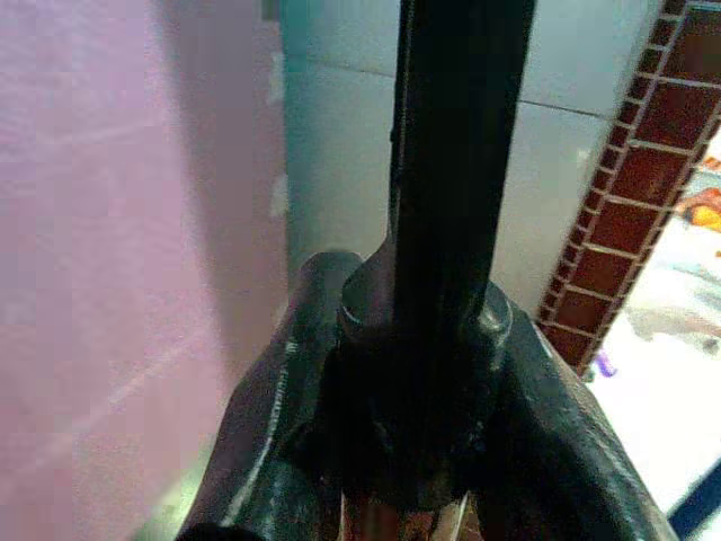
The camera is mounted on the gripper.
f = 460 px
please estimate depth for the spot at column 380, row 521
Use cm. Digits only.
7.2
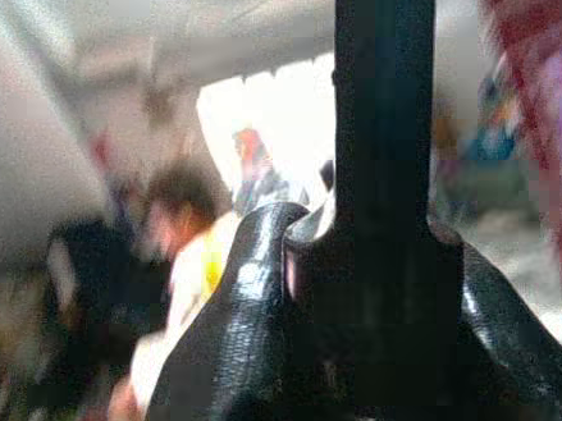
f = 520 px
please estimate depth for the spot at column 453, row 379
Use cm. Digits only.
6.3
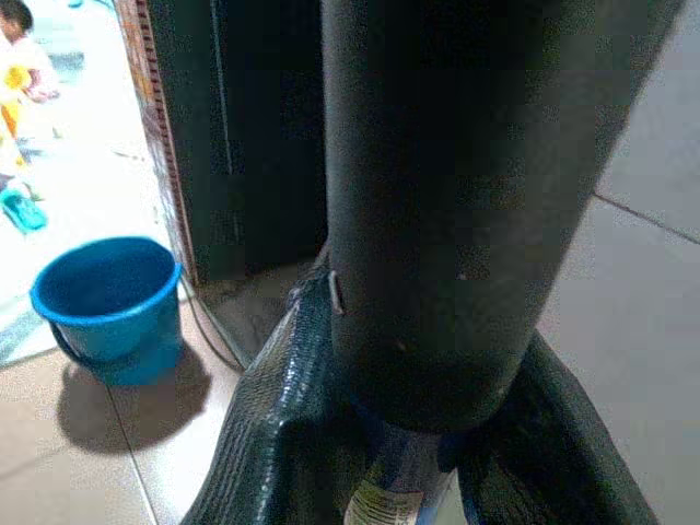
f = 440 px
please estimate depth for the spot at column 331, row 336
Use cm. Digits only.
6.2
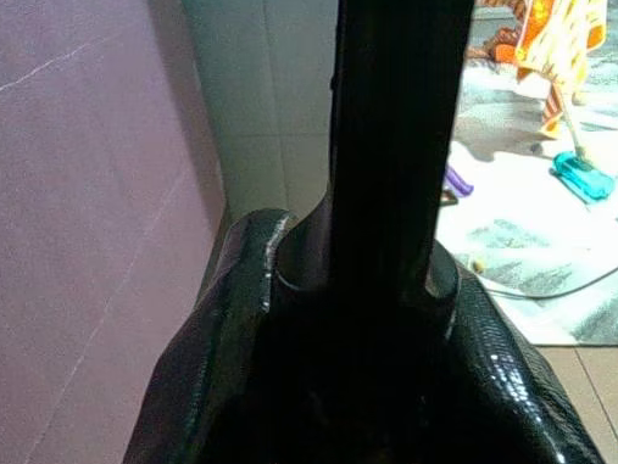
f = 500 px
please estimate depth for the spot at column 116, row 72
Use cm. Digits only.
40.5
